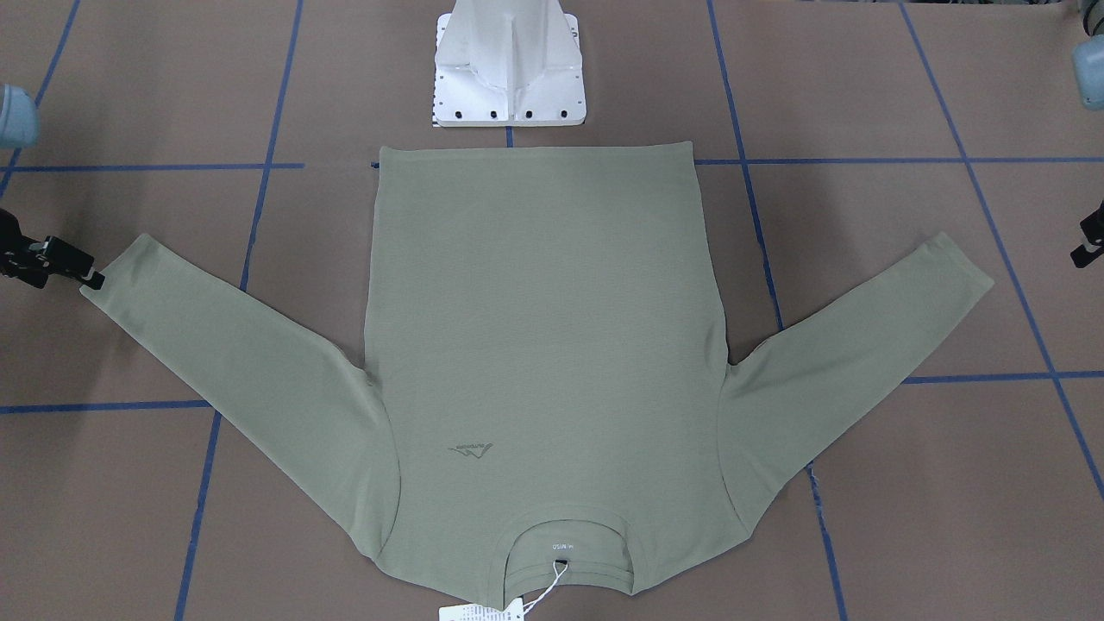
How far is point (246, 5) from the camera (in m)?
1.123
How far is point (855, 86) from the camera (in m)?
1.117
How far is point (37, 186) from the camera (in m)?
0.932
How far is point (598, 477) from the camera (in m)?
0.787
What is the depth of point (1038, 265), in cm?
96.5
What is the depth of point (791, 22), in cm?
117.6
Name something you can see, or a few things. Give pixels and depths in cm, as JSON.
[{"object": "olive green long-sleeve shirt", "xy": [546, 347], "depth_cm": 86.0}, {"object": "white paper price tag", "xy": [514, 611], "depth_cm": 71.6}]
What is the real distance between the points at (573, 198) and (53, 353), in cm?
77.8
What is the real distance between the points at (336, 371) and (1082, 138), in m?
1.346
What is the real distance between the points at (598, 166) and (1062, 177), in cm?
81.9
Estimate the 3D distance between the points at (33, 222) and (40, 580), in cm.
53.4
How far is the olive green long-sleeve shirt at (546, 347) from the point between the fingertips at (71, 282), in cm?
65.8
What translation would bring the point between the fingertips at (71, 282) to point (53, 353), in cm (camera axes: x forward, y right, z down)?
0.8, -3.2, 9.7
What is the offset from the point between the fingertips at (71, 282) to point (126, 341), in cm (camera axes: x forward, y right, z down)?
2.6, 5.7, 8.3
